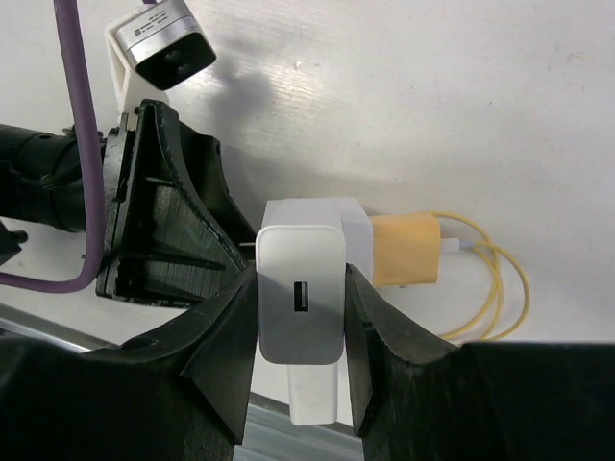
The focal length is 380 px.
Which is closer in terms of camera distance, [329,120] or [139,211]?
[139,211]

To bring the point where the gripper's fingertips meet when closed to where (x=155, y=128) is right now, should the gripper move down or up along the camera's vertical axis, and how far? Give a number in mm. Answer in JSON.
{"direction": "up", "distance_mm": 69}

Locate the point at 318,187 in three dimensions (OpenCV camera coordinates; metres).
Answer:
(0.002, -0.033, 0.302)

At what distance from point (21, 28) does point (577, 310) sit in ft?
1.656

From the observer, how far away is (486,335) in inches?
12.10

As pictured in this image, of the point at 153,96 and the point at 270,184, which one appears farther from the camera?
the point at 270,184

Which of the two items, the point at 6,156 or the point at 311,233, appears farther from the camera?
the point at 6,156

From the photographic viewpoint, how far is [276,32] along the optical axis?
28.6 centimetres

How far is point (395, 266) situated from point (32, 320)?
0.344 metres

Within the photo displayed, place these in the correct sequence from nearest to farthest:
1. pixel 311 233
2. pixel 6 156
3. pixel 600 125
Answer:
1. pixel 311 233
2. pixel 6 156
3. pixel 600 125

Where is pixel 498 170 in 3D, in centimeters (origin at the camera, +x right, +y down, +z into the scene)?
(13.9, -4.4, 28.5)

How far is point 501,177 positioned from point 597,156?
69 millimetres

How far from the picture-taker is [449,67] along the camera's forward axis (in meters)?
0.277

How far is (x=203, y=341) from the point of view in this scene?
0.259 ft

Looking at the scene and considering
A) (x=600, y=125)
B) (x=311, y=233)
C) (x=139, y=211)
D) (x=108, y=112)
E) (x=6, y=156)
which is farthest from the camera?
(x=108, y=112)

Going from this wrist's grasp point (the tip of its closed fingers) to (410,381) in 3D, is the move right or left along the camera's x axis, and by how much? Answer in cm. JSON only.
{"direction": "right", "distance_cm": 1.7}

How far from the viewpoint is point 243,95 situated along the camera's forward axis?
0.297m

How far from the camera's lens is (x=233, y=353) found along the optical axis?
99 millimetres

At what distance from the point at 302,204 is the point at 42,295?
1.060 ft

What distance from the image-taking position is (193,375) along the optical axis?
0.069 m

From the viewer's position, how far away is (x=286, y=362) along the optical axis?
0.139m

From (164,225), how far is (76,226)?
67 mm

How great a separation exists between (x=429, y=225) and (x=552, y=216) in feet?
0.361

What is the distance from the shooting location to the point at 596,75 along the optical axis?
26.7 centimetres

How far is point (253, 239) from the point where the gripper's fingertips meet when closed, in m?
0.124

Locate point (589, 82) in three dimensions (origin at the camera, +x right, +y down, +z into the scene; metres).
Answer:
(0.197, -0.105, 0.268)

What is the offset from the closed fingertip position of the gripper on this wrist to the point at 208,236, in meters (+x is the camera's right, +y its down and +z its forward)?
(-0.051, -0.014, 0.048)
